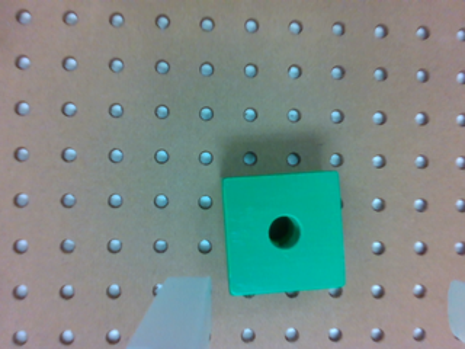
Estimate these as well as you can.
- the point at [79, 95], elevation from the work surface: 0.0 cm
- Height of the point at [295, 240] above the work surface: 2.7 cm
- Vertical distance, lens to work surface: 25.6 cm
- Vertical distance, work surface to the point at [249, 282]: 3.1 cm
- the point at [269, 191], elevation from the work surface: 3.1 cm
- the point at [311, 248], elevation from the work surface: 3.1 cm
